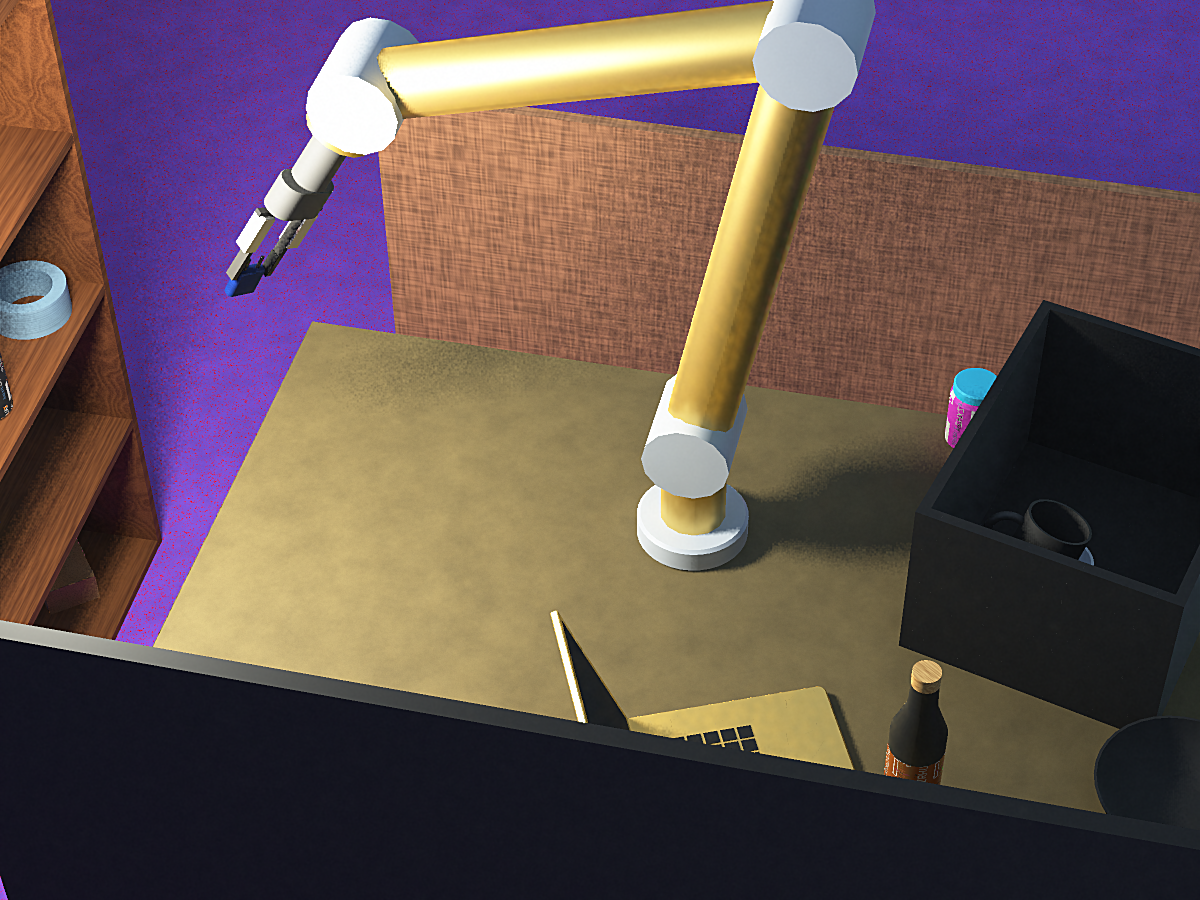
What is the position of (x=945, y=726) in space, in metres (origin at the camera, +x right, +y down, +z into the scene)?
(0.356, 0.285, 2.335)

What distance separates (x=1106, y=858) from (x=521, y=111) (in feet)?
5.228

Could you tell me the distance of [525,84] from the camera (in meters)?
2.335

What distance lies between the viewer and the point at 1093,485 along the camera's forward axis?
9.154 ft

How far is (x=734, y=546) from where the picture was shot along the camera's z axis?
106.03 inches

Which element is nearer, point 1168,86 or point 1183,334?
point 1183,334

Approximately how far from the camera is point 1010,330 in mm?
3214

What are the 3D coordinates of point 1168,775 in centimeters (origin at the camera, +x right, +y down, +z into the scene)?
(61.8, 35.4, 246.6)

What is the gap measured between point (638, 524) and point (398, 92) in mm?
619

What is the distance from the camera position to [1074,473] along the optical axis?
9.205 feet

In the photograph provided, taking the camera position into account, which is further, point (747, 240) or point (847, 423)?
point (847, 423)

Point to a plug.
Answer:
(246,279)

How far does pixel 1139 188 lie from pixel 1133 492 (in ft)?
1.539

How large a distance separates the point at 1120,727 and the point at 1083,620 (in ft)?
0.519

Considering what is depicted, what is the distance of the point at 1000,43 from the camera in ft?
15.001

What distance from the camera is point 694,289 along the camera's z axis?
3295 millimetres

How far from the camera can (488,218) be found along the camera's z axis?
3.292 metres

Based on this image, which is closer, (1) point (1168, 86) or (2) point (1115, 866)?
(2) point (1115, 866)
